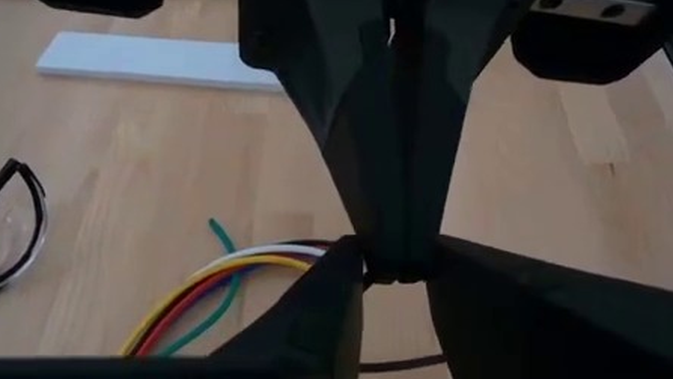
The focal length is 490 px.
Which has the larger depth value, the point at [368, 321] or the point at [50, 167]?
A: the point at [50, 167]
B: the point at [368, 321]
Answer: A
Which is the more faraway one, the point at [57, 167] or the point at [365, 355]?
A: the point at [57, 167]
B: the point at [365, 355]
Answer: A
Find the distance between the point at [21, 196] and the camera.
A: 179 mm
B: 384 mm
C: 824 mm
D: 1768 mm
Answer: B
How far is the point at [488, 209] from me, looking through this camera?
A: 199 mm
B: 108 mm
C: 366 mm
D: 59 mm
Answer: C
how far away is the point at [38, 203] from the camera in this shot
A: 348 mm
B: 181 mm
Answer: A
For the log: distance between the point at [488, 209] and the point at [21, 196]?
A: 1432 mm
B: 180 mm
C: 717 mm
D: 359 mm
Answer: D
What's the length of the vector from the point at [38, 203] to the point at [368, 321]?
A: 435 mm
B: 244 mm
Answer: B
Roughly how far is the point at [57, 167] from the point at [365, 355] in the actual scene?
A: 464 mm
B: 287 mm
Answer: B
